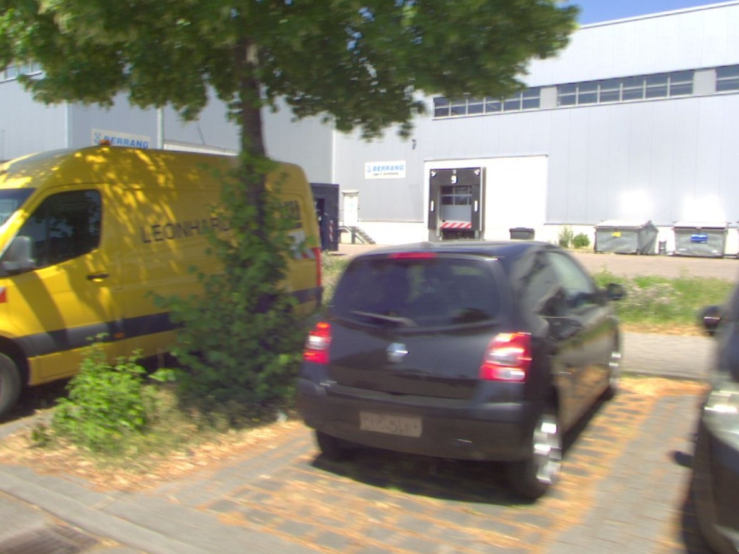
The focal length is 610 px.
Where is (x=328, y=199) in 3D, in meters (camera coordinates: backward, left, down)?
(-21.45, 1.43, -2.61)

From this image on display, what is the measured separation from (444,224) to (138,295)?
31010 mm

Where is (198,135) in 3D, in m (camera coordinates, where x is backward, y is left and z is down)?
(-31.45, 8.83, -7.02)

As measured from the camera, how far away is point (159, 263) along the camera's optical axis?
6.88m

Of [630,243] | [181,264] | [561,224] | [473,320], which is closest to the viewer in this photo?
[473,320]

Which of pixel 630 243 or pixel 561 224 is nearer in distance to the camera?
pixel 630 243

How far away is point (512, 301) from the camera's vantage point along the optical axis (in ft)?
11.5

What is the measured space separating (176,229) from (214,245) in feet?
3.53

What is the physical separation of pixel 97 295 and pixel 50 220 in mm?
841

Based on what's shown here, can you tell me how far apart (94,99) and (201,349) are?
2433mm

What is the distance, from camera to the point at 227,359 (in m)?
5.36

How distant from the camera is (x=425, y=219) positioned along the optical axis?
1458 inches

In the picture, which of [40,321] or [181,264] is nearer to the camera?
[40,321]

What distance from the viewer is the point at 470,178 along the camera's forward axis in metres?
34.4

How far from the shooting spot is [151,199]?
6.85 metres

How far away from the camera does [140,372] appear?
7475 mm

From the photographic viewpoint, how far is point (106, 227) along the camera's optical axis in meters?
6.39

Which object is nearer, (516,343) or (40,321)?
(516,343)

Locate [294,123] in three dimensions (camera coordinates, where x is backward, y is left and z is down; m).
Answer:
(-6.84, 0.84, -1.67)

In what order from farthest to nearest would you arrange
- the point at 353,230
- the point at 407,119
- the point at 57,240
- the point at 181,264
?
1. the point at 353,230
2. the point at 181,264
3. the point at 57,240
4. the point at 407,119

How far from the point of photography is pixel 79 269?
6134mm

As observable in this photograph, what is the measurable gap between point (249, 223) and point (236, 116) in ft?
3.18

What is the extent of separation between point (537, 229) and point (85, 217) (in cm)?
2924
